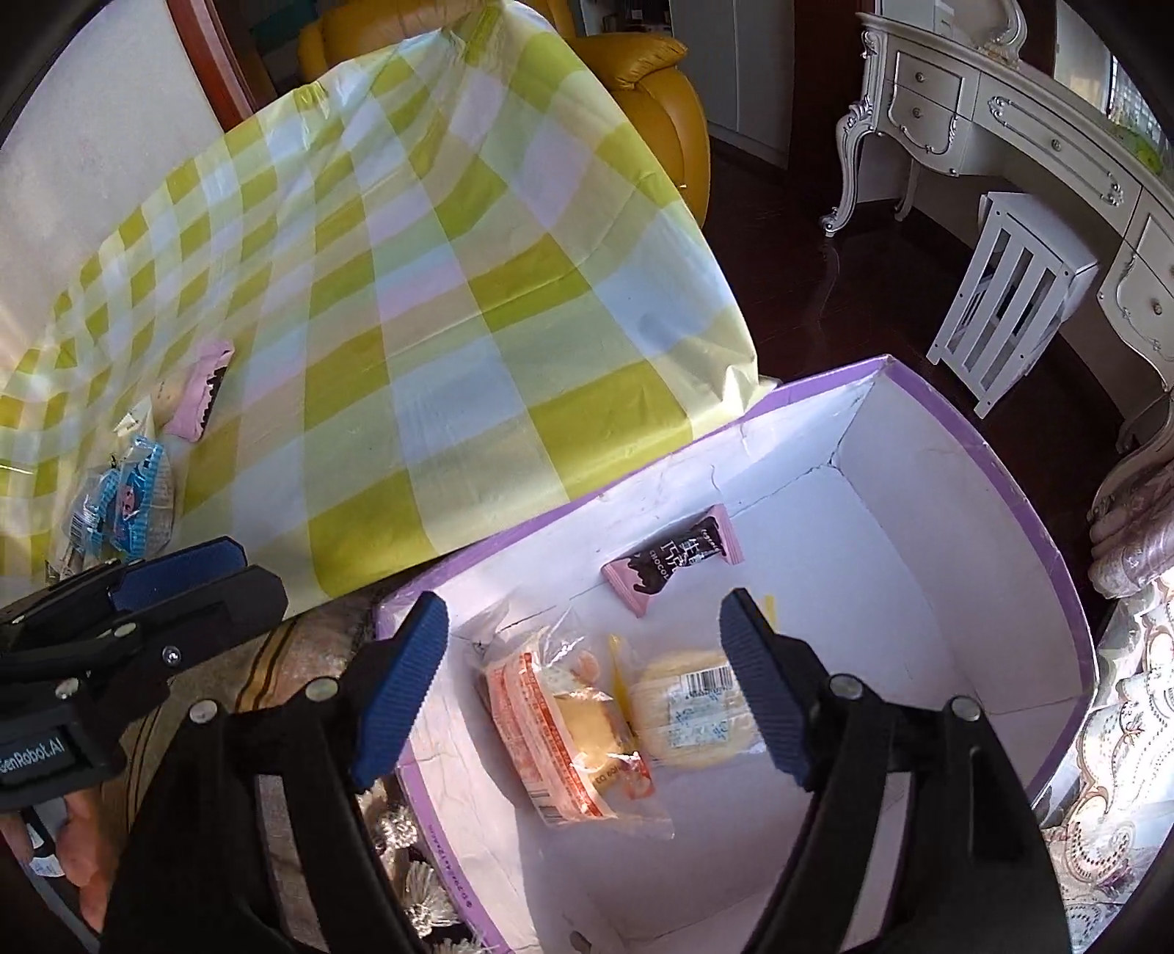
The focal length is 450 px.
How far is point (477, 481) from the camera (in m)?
0.173
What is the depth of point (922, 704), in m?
0.206
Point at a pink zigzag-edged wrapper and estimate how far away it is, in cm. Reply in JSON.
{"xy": [642, 574], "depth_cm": 26.3}
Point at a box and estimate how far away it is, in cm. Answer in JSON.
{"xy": [894, 548], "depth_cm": 25.9}
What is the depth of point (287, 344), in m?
0.249
